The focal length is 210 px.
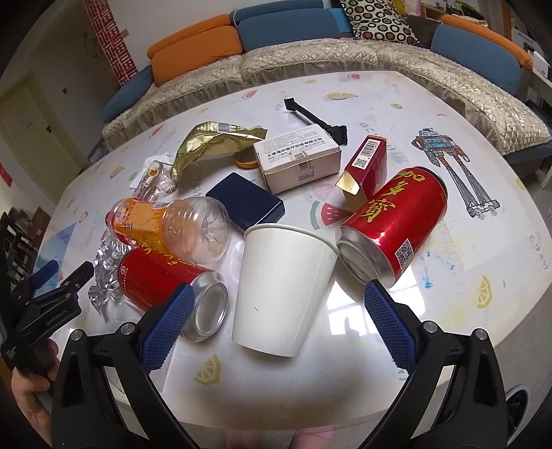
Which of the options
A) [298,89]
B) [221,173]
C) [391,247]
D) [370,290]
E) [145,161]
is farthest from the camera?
[298,89]

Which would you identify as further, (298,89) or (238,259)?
(298,89)

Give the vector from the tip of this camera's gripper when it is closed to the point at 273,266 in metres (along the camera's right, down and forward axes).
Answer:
(-0.005, -0.010, 0.007)

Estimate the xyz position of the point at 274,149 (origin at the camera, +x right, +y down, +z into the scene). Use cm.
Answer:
(-0.5, -8.9, 23.6)

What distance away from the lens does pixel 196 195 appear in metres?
0.283

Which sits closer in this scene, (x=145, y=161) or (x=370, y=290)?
(x=370, y=290)

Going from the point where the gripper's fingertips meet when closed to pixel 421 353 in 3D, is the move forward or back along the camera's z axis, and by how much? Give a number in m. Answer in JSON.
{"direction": "back", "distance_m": 0.077}

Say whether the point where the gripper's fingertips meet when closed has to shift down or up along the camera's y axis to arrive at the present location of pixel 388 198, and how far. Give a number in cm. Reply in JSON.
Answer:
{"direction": "up", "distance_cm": 5.6}

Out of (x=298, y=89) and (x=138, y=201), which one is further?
(x=298, y=89)

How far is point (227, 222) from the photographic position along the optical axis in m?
0.218

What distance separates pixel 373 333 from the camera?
0.487 ft

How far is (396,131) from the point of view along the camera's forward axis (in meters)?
0.280

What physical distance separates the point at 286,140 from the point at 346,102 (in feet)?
0.712

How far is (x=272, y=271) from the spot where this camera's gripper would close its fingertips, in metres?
0.010

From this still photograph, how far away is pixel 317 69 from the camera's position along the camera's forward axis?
0.860 meters

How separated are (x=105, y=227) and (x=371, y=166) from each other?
44.2 cm

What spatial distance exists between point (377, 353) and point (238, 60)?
58.59 inches

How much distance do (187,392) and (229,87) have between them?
1.173m

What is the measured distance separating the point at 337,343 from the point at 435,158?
278 mm

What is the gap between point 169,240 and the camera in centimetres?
17.9

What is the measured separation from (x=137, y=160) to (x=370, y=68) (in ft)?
3.872

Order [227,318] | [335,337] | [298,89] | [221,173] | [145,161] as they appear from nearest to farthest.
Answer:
[335,337], [227,318], [221,173], [145,161], [298,89]

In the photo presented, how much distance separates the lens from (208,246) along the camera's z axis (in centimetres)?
19.4

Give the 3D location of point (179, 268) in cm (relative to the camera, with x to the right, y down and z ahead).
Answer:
(-8.0, 3.4, 15.4)

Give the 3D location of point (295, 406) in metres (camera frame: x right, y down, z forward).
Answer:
(0.013, 0.149, 0.127)

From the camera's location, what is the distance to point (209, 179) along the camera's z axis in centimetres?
29.6

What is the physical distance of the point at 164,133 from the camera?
0.455 meters
